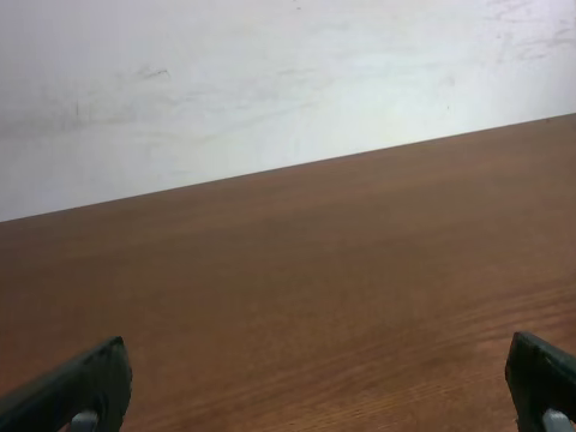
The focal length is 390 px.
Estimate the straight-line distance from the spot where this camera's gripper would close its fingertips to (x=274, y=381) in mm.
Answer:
216

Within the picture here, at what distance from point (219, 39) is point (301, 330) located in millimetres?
411

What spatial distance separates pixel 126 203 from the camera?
59.5cm

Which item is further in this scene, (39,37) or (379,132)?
(379,132)

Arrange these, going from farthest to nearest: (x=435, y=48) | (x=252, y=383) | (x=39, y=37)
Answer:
1. (x=435, y=48)
2. (x=39, y=37)
3. (x=252, y=383)

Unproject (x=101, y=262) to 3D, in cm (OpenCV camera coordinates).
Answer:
(-21.4, 5.3, 46.7)

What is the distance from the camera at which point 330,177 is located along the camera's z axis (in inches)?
22.88

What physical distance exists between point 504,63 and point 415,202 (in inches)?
13.38

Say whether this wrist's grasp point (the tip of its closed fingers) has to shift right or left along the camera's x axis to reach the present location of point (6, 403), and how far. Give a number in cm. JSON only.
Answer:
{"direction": "left", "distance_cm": 5.3}

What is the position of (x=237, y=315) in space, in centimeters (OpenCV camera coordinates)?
(-4.5, 9.0, 35.8)

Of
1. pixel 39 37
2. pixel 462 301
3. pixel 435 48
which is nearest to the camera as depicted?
pixel 462 301

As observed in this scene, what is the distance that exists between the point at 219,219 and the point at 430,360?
0.321 m

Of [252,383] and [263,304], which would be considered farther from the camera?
[263,304]

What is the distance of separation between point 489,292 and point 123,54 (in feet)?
1.718

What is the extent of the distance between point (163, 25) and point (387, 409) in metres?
0.516

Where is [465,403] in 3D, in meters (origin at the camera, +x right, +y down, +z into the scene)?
(0.119, 0.127, 0.251)

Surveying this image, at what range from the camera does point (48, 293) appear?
428mm

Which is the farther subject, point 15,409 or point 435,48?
point 435,48

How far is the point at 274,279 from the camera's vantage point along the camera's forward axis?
0.395 metres

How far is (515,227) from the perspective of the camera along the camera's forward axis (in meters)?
0.410

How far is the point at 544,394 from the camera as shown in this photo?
0.076 m

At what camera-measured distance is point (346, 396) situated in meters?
0.271

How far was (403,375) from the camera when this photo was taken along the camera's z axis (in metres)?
0.277

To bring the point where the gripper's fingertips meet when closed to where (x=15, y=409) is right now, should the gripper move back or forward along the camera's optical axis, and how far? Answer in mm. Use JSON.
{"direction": "back", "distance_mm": 29}

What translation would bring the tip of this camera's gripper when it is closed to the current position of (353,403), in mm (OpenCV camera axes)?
(38, 96, 170)

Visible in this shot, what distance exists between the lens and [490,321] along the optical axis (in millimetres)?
306

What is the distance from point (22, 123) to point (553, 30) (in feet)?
2.693
